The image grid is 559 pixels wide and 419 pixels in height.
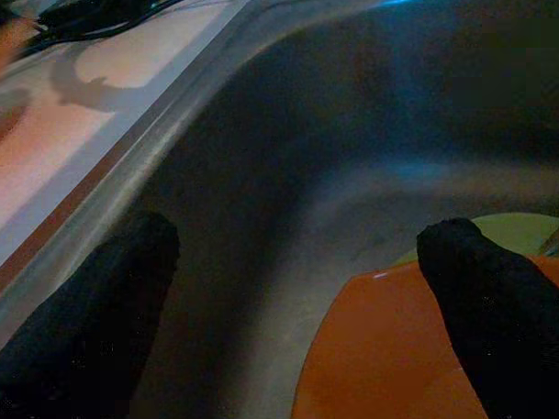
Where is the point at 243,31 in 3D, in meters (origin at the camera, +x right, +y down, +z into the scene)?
(-0.029, -0.144, 0.294)

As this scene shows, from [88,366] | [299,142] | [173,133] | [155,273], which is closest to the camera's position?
[88,366]

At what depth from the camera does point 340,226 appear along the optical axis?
1.153ft

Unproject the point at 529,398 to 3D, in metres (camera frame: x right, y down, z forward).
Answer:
(0.043, 0.032, 0.063)

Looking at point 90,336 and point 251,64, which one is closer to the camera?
point 90,336

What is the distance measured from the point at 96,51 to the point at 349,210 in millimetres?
299

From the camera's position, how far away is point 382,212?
1.146 ft

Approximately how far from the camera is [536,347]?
0.062 metres

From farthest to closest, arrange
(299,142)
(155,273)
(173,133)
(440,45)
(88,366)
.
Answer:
(299,142) → (440,45) → (173,133) → (155,273) → (88,366)

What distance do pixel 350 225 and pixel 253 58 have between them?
17.3 centimetres

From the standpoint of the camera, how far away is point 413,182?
0.349 m

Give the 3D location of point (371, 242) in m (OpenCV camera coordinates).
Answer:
(0.082, 0.030, 0.333)

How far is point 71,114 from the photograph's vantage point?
0.899ft

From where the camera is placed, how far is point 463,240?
0.085 meters

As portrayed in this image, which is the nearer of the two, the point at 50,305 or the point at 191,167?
the point at 50,305

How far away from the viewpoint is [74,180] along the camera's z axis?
20.0 cm

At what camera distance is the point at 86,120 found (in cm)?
25.6

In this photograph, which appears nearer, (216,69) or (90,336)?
(90,336)

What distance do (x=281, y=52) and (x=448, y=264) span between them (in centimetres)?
23.3

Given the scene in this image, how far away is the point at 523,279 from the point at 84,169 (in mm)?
212

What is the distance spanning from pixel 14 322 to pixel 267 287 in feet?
0.634

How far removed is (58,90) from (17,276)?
0.232 meters

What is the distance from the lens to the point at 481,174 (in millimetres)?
326
